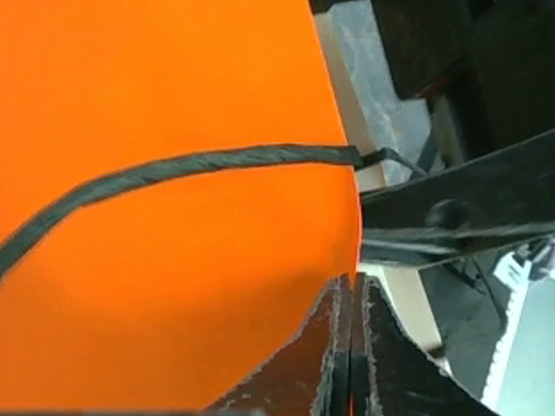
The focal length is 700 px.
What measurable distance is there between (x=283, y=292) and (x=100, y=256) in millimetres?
42

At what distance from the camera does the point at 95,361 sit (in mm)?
158

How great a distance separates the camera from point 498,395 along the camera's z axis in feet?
1.78

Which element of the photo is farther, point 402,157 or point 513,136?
point 402,157

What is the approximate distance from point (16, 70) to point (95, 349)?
0.216 feet

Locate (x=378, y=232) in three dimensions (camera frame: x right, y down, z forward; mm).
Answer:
(27, 6, 183)

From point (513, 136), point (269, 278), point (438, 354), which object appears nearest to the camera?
point (269, 278)

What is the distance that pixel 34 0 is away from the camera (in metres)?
0.17

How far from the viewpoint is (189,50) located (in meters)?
0.16

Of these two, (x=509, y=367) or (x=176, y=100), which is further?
(x=509, y=367)

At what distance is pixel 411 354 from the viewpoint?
9.8 cm

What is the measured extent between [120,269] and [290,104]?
5.3 centimetres

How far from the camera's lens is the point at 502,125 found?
0.590 ft

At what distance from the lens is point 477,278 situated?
1.873ft

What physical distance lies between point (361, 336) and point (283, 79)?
2.80 inches

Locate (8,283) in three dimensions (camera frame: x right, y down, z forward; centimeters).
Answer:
(-5.9, 1.7, 16.1)

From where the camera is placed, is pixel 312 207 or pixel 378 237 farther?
pixel 378 237

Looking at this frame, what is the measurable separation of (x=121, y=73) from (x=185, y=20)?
19mm

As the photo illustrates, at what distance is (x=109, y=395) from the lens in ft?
0.51

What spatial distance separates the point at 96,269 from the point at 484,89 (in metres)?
0.11

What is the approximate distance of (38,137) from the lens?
6.46 inches

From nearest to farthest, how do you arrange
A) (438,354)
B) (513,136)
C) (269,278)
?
(269,278)
(513,136)
(438,354)

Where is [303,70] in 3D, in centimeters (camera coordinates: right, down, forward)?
(0.6, -3.1, 15.7)
